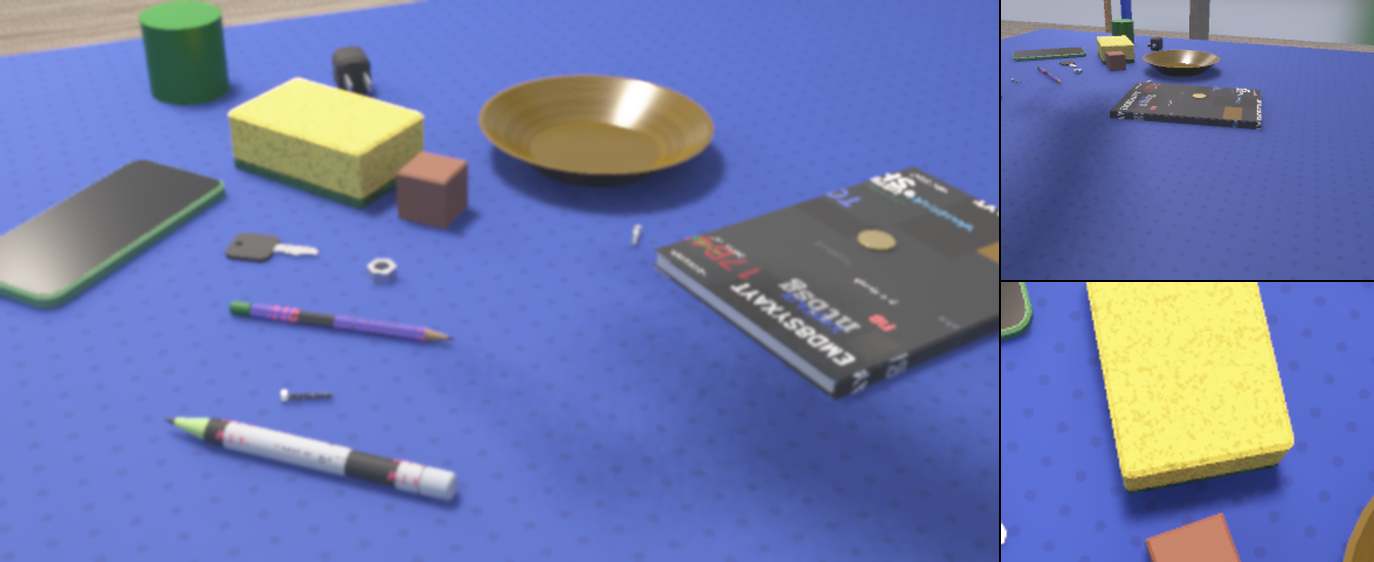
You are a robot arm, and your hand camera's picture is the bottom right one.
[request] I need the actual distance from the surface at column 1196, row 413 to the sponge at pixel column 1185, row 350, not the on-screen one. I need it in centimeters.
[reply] 2.4
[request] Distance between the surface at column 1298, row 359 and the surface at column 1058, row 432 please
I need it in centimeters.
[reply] 10.3
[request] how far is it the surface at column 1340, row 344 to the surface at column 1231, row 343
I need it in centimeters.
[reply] 6.2
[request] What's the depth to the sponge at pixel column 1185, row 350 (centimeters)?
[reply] 28.9
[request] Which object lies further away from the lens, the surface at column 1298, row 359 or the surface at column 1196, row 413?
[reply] surface at column 1298, row 359
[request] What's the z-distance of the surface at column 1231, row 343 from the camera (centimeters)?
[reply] 29.0
